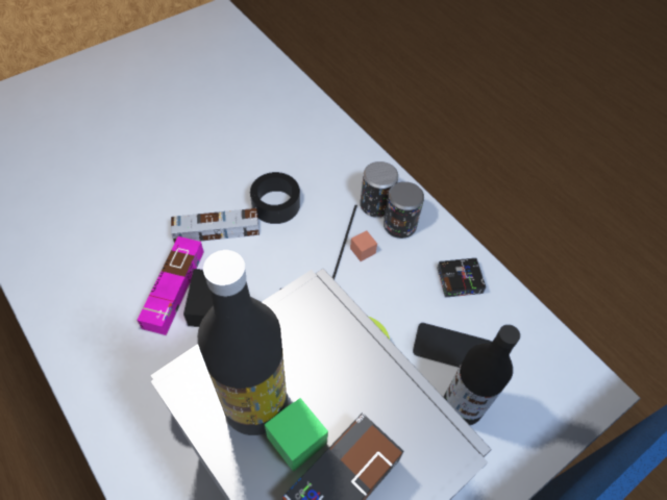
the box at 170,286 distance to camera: 1.14 m
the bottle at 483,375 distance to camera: 0.89 m
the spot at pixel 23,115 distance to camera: 1.44 m
